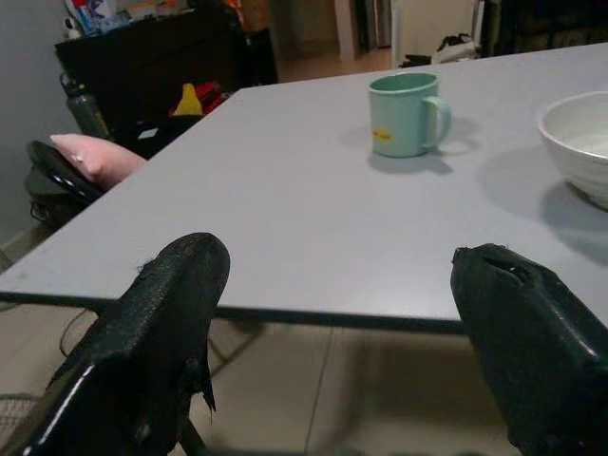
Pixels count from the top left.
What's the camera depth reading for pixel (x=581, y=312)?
65mm

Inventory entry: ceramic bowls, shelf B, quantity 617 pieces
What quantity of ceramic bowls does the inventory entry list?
617 pieces

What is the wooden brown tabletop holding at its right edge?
The tabletop is white, not brown wood; it holds a bowl there.

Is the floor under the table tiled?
Yes, it is tiled.

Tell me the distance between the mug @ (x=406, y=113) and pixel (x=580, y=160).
183mm

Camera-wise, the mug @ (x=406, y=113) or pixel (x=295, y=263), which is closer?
pixel (x=295, y=263)

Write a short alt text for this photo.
A gripper's two black fingers reach toward a table with a green mug and a white bowl on it.

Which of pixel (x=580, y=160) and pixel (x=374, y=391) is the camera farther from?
pixel (x=374, y=391)

